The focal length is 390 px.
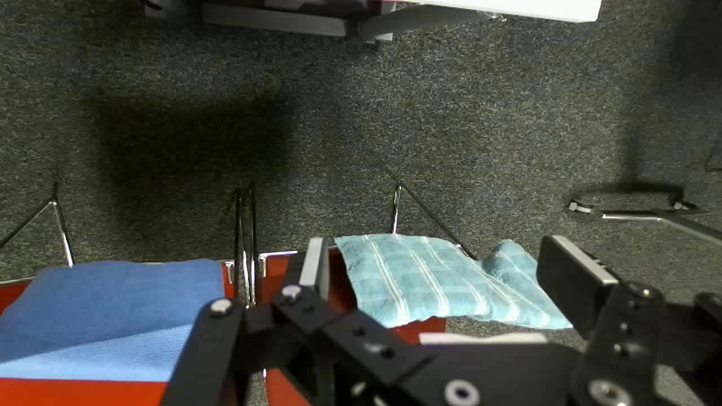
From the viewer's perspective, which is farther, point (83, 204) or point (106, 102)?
point (83, 204)

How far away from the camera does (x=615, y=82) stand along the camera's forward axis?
1.370 m

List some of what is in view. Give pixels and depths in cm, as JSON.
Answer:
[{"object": "striped teal cloth", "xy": [417, 282], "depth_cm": 55.1}]

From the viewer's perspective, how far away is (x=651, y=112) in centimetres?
146.1

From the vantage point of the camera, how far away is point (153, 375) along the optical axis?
0.445m

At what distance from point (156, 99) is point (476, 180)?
103.2 centimetres

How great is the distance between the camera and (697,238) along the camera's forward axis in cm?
178.5

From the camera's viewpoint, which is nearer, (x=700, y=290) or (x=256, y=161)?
(x=256, y=161)

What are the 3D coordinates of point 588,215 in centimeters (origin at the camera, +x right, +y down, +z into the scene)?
(94.0, 5.4, 155.9)

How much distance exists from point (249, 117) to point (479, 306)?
828 millimetres

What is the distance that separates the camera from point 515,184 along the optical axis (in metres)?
1.412

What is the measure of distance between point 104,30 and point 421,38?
83.3 cm

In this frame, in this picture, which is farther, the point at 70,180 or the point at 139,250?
the point at 139,250

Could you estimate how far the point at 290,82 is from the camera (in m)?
1.090

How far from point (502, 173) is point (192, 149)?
1.030 metres

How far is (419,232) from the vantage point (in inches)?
54.15

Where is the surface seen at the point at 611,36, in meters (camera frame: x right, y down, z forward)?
(0.868, -0.560, 1.307)

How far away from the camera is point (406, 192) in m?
1.305
